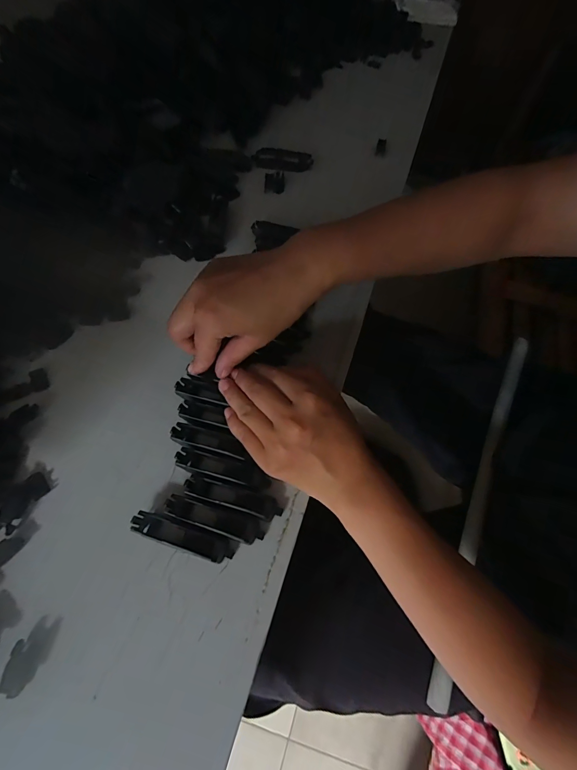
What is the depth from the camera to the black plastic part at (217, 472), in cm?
28.1
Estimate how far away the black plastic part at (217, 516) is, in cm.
26.7
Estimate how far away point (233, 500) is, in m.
0.267
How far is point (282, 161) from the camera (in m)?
0.440
